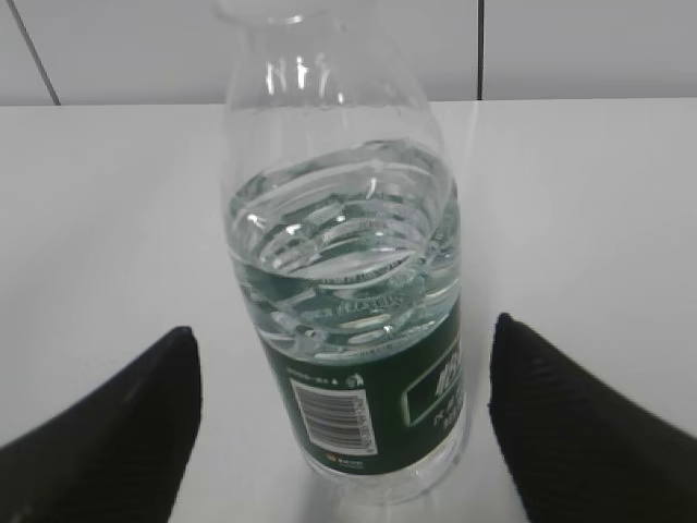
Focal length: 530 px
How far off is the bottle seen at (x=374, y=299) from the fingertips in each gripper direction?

right 0.7 cm, up 1.0 cm, forward 0.8 cm

